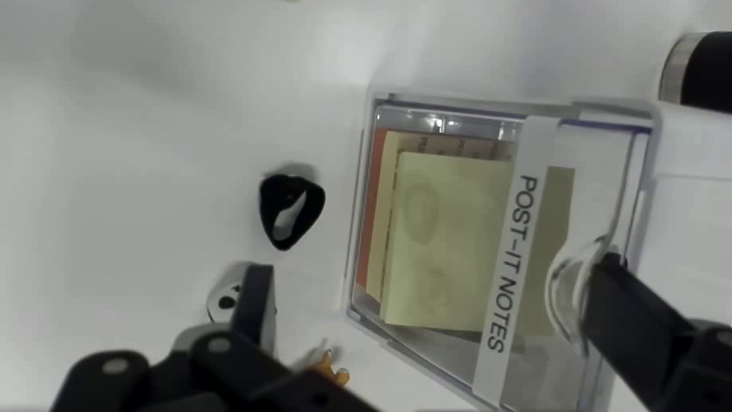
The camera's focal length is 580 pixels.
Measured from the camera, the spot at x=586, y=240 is 6.9 in away.
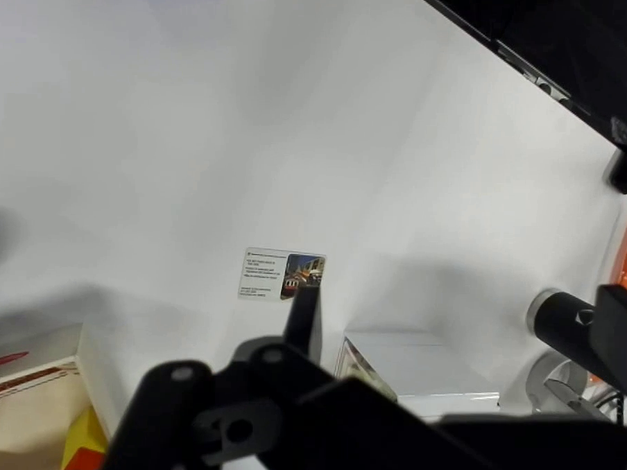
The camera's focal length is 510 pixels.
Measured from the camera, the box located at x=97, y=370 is 18.9 in away.
